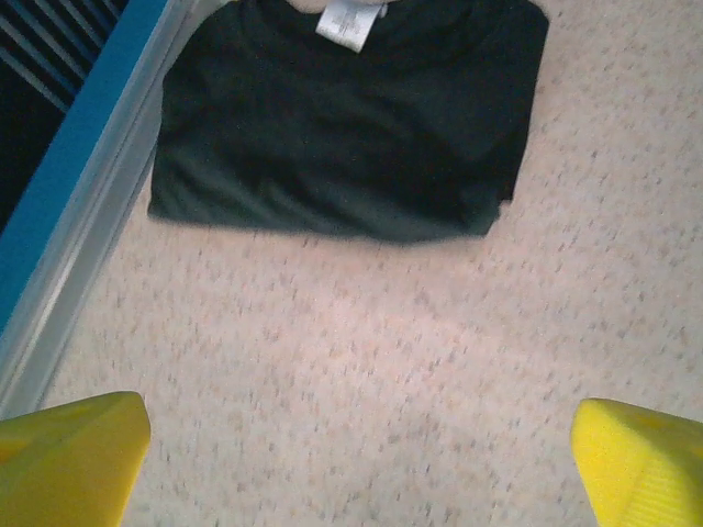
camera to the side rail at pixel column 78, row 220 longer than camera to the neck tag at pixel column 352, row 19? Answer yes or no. Yes
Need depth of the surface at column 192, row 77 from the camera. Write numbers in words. Thirty centimetres
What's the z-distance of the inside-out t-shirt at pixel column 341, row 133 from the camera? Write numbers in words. Twenty-six centimetres
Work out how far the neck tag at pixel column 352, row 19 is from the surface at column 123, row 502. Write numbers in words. Twenty-seven centimetres
